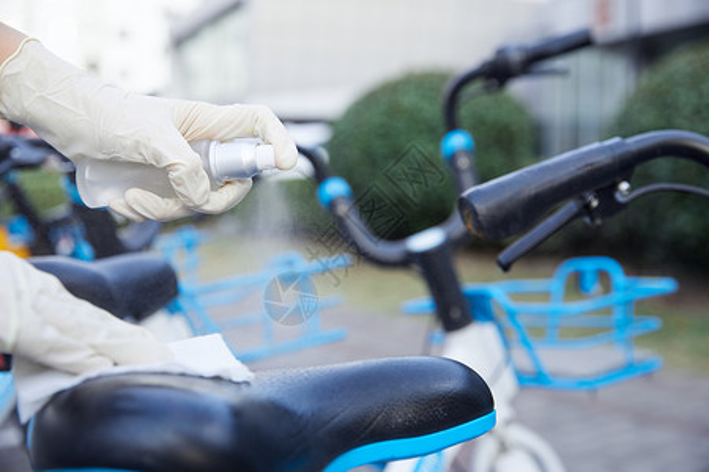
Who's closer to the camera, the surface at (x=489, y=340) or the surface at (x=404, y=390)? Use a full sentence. Between the surface at (x=489, y=340) and the surface at (x=404, y=390), the one more in the foreground is the surface at (x=404, y=390).
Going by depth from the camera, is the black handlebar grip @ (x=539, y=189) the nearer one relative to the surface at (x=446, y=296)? Yes.
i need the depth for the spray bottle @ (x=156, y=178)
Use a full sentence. The distance between the lens and the spray bottle @ (x=156, y=178) is 0.655 metres.
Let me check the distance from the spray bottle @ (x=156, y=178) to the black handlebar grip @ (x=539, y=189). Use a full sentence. Taking depth into account, the spray bottle @ (x=156, y=178) and the black handlebar grip @ (x=539, y=189) are 0.262 metres apart.
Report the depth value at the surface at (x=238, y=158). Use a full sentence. From the viewpoint of this photo, the surface at (x=238, y=158) is 0.631 metres away.
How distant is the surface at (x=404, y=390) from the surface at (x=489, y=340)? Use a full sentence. Taking depth into account, the surface at (x=489, y=340) and the surface at (x=404, y=390) are 0.396 metres apart.
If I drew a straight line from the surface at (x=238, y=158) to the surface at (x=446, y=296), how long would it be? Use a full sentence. The surface at (x=238, y=158) and the surface at (x=446, y=296) are 0.438 metres apart.
